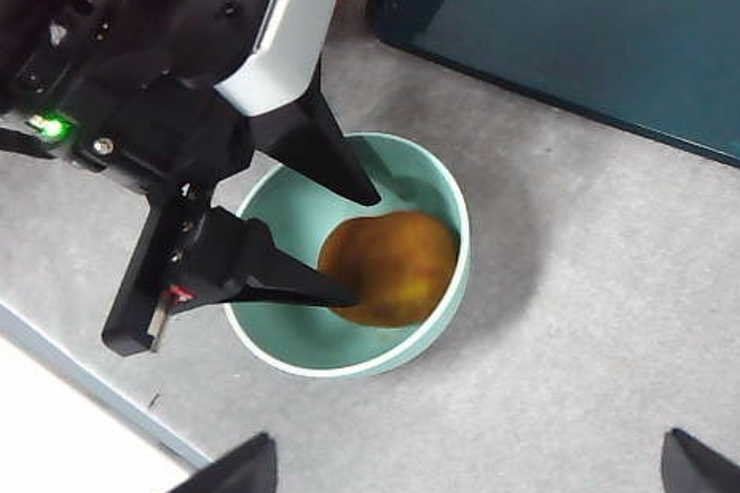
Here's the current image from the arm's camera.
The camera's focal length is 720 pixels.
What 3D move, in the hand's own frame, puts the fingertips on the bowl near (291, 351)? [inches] left 3.2 in / down 2.9 in / forward 7.4 in
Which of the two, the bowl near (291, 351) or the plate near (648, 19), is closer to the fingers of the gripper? the bowl
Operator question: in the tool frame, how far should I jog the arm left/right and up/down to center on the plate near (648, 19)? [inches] right 3.8 in / up 2.5 in
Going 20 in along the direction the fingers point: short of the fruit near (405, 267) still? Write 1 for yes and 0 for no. 0
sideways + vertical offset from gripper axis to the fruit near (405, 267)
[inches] left 1.2 in / down 1.6 in
